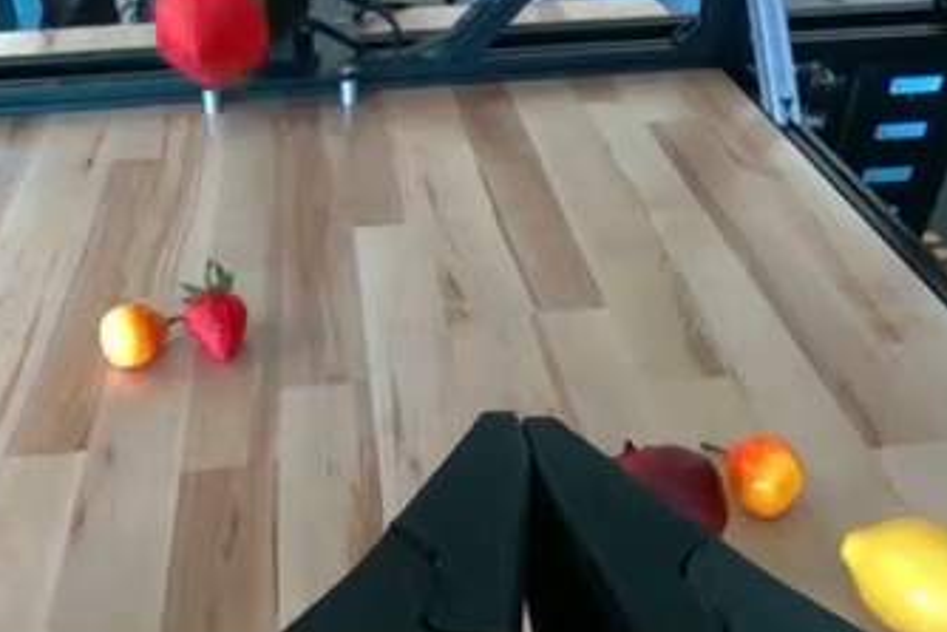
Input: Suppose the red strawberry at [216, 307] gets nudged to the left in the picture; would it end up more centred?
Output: no
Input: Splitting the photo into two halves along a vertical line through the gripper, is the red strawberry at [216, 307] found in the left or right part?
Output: left
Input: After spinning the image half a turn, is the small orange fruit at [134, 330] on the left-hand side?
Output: no
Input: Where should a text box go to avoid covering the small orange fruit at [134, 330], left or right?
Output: right
